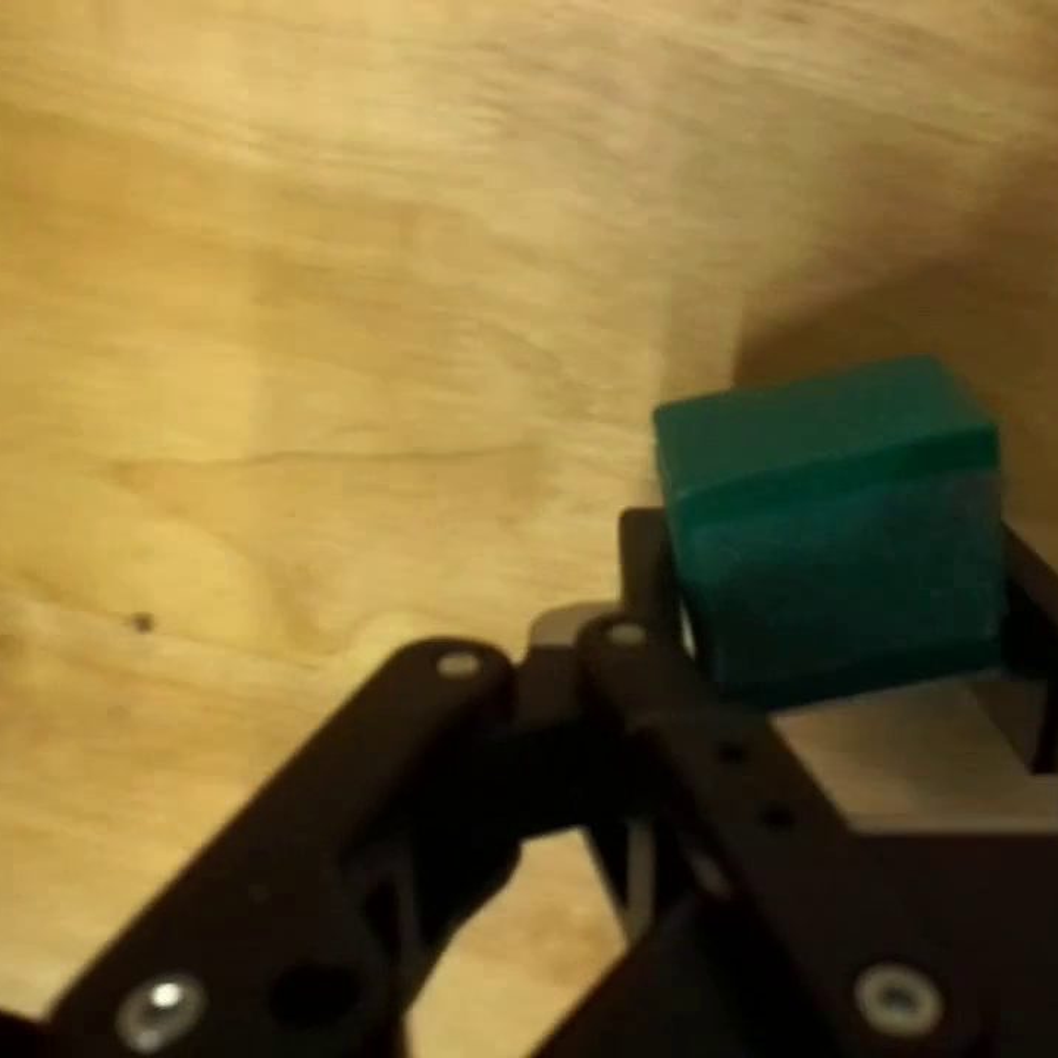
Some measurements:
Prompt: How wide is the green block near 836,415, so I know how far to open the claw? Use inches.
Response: It measures about 1.7 in.

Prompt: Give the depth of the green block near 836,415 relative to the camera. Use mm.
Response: 148 mm or so.

